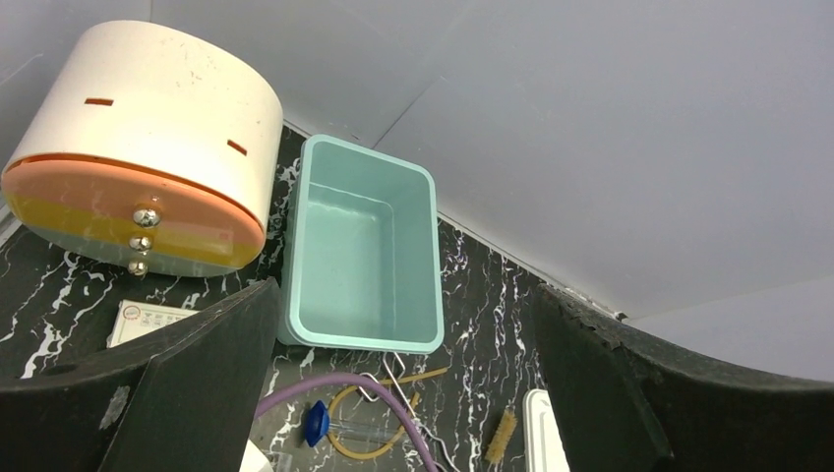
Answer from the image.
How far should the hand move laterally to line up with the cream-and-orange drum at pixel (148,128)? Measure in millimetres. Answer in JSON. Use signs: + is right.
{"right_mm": -220}
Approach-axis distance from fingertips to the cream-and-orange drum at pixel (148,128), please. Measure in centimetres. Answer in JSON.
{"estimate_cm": 22.0}
